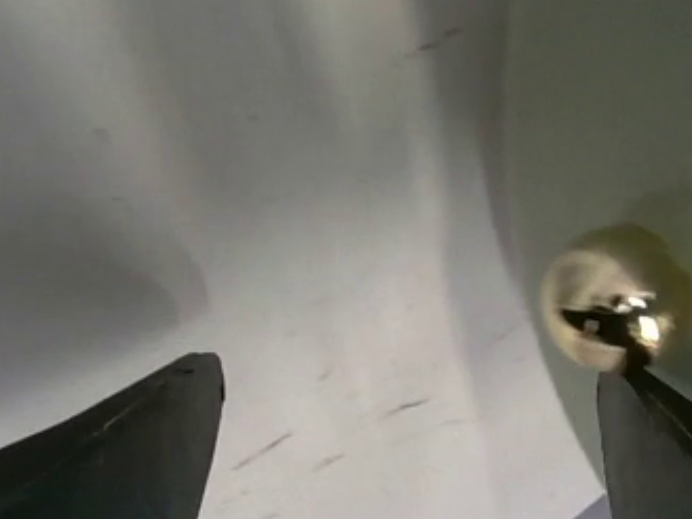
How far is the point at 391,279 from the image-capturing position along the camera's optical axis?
0.618ft

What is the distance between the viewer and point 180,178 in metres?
0.142

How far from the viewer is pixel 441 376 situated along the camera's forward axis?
0.738 feet

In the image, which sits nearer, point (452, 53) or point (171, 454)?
point (171, 454)

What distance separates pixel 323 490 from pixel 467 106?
0.376 ft

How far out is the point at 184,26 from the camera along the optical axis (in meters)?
0.127

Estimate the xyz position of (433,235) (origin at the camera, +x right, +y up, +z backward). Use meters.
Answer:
(0.020, 0.005, -0.187)

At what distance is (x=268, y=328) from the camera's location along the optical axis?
0.577 feet

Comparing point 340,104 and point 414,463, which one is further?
point 414,463

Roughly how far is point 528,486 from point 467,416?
79mm

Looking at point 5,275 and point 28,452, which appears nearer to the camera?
point 28,452

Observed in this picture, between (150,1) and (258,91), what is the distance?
24mm

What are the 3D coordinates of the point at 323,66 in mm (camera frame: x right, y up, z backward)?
(-3, 33, -144)

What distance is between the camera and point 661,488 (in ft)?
0.336

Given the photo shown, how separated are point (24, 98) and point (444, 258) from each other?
0.102 m

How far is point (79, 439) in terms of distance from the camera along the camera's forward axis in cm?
10.3

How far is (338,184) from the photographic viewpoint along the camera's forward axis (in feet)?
0.531

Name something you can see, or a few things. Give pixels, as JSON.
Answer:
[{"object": "small shiny knob", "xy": [614, 306]}]
